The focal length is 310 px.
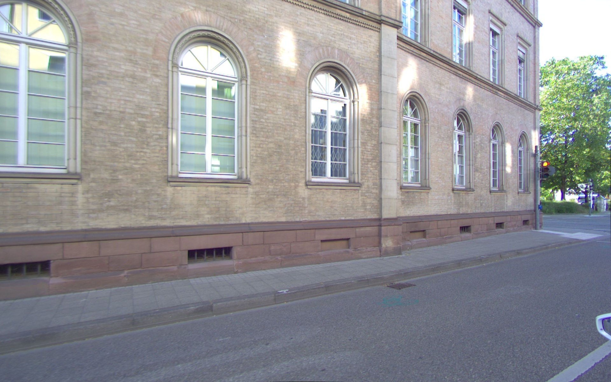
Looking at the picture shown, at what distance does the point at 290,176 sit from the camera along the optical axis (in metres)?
6.95

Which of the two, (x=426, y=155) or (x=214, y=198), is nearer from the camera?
(x=214, y=198)

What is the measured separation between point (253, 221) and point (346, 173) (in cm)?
274

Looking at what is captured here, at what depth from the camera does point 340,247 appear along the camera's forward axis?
7532 millimetres

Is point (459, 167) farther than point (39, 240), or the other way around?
point (459, 167)

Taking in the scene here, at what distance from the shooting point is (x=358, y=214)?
7.89 metres

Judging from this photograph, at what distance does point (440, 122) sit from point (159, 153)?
29.1 feet

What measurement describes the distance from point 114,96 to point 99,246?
244 centimetres

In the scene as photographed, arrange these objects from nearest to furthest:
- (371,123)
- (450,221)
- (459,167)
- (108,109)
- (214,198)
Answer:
1. (108,109)
2. (214,198)
3. (371,123)
4. (450,221)
5. (459,167)

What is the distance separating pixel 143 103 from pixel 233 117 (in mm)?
1707

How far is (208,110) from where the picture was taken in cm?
635

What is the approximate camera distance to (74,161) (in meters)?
5.05

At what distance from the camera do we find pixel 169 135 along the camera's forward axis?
5.75 metres

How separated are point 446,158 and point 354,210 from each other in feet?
16.1

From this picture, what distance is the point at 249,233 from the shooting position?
21.0 feet

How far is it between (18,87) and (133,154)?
72.9 inches

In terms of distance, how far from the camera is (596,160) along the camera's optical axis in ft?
123

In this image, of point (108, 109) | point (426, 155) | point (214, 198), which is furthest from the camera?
point (426, 155)

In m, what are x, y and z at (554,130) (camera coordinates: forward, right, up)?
(28.29, 22.24, 5.42)

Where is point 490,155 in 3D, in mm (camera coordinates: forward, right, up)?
(13958, 8126, 1624)

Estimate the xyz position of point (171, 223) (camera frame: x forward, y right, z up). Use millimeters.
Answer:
(5807, -2526, -546)

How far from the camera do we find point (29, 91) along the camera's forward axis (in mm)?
5320
